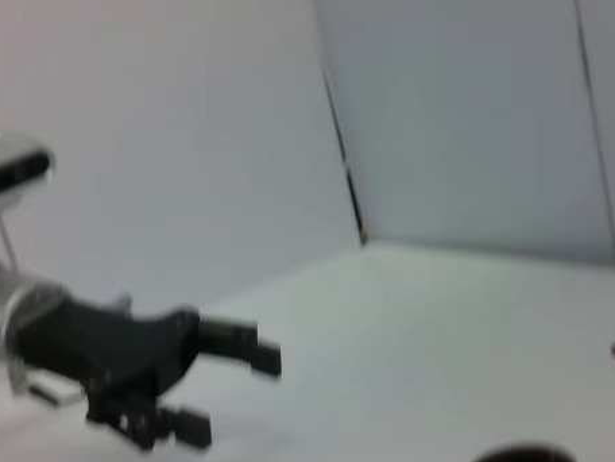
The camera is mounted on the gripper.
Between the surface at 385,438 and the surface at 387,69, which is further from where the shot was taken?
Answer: The surface at 387,69
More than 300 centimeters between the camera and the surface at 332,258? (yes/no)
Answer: No
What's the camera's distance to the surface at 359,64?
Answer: Around 94.1 centimeters
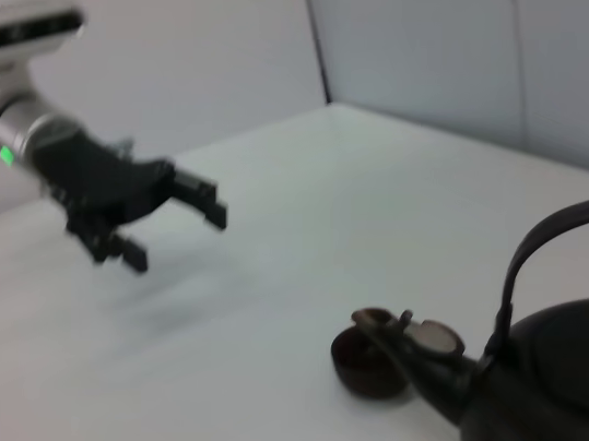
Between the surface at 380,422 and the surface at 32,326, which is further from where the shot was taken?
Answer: The surface at 32,326
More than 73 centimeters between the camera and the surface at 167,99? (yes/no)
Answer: Yes
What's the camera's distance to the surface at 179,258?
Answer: Around 62.3 centimeters
